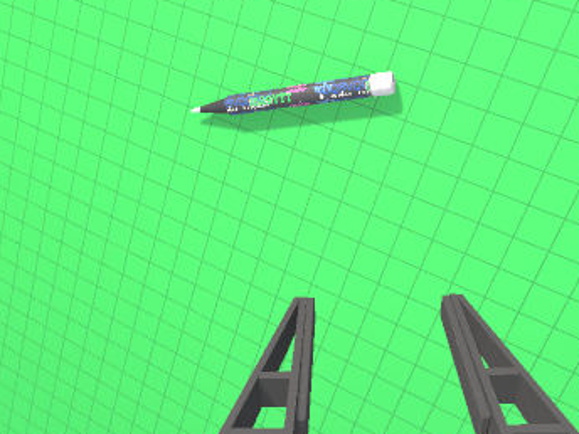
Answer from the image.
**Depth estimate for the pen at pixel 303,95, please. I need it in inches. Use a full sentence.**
The camera sees the pen at pixel 303,95 at a depth of 8.5 inches.

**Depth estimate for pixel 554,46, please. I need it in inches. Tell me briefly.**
The camera sees pixel 554,46 at a depth of 7.0 inches.

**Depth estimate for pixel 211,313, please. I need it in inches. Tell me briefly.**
The camera sees pixel 211,313 at a depth of 11.1 inches.

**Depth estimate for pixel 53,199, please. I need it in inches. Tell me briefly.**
The camera sees pixel 53,199 at a depth of 12.2 inches.

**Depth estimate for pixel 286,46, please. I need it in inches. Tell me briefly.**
The camera sees pixel 286,46 at a depth of 8.8 inches.

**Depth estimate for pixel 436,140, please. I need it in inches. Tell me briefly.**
The camera sees pixel 436,140 at a depth of 8.1 inches.

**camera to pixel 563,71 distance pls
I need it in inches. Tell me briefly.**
By my estimate, pixel 563,71 is 7.0 inches from the camera.

